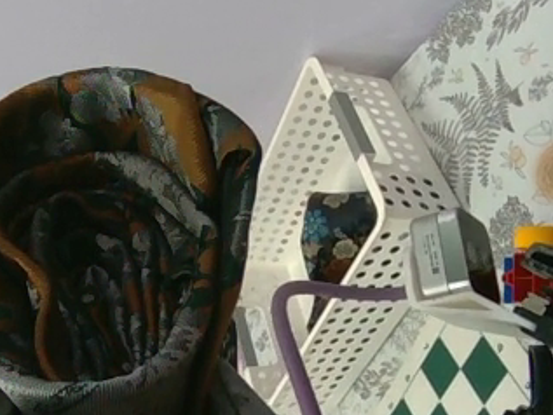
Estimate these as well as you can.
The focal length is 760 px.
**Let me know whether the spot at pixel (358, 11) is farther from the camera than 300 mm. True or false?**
True

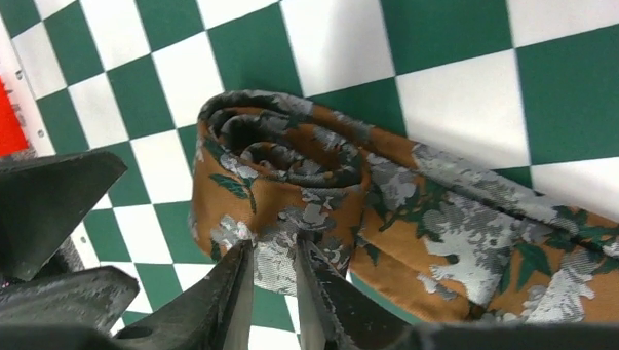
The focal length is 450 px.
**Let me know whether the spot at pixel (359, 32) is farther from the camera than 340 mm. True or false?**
False

